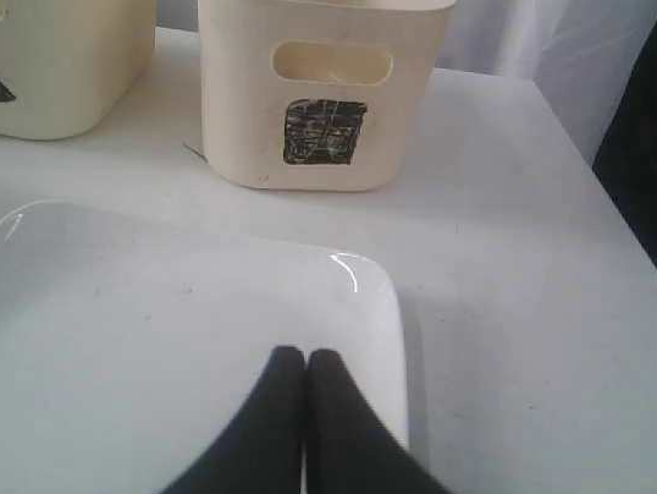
Operator: Depth estimate for pixel (225, 191), please.
[1] 17.3 inches
[2] 5.6 inches
[3] 9.8 inches
[4] 30.5 inches
Robot: [1]
Operator: What's the distance from my viewpoint to pixel (304, 28)?
[1] 29.2 inches
[2] 13.7 inches
[3] 62.3 inches
[4] 6.4 inches
Robot: [2]
Operator: Is pixel (62, 103) or pixel (509, 374) the nearer one?
[1] pixel (509, 374)
[2] pixel (62, 103)
Robot: [1]
Operator: How far is pixel (384, 329) from where the picture was taken?
[1] 13.2 inches
[2] 6.8 inches
Robot: [1]
Operator: What's the distance to pixel (219, 64) from the camera position?
[1] 6.4 inches
[2] 14.8 inches
[3] 9.7 inches
Robot: [2]
Operator: If I'm looking through this camera, how far away is pixel (580, 114)?
[1] 8.1 inches
[2] 32.6 inches
[3] 16.3 inches
Robot: [2]
